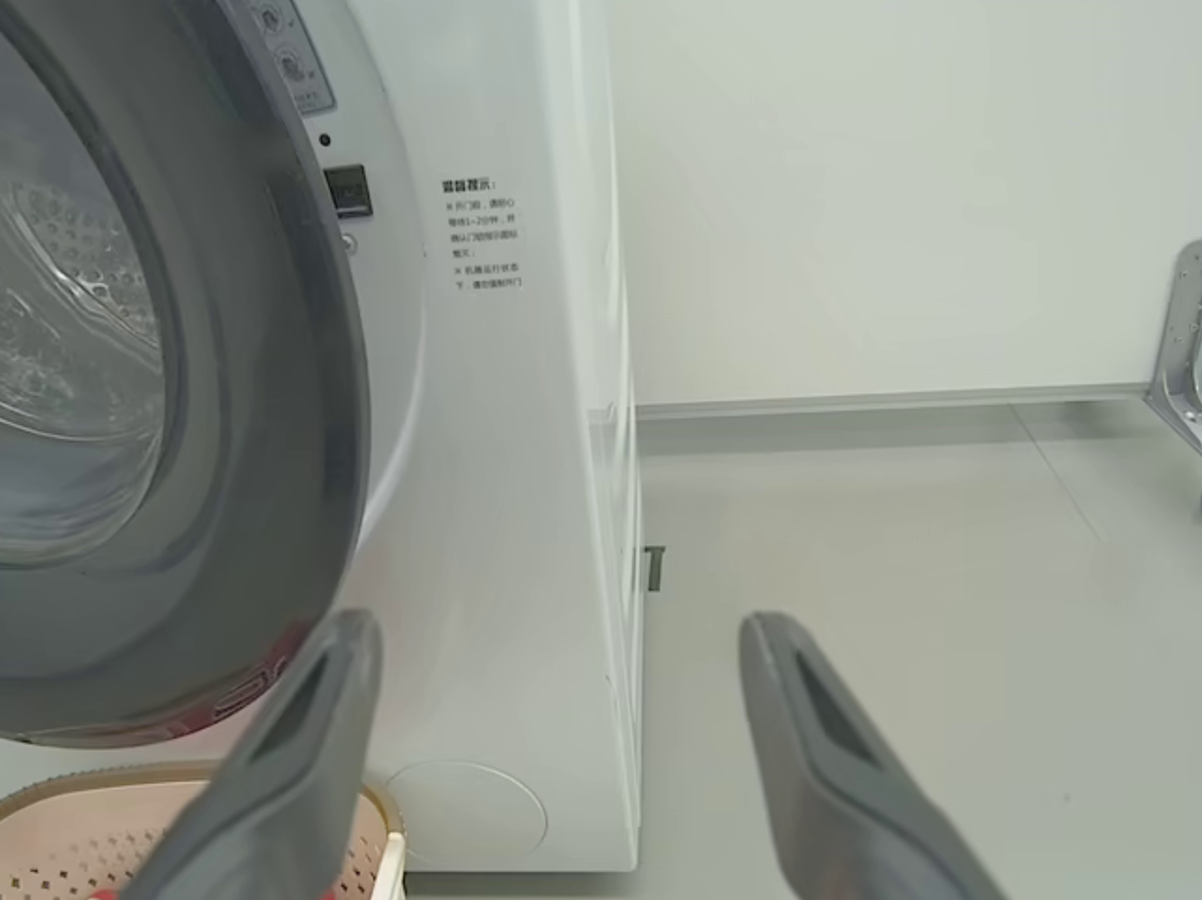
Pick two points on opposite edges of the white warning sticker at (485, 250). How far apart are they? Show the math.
Actual size ≈ 4.2 cm
Edges: (478, 177), (489, 291)
Size in pixels = sqrt((489 - 478)^2 + (291 - 177)^2) = 115 px
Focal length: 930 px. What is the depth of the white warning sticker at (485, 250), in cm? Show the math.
Distance = focal length * actual size / size in pixels = 930 * 4.2 / 115 = 34.0 cm
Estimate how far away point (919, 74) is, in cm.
79.8
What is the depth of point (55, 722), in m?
0.475
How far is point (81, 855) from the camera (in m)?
0.565
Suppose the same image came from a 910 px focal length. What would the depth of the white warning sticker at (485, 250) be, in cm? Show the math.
Distance = focal length * actual size / size in pixels = 910 * 4.2 / 115 = 33.2 cm
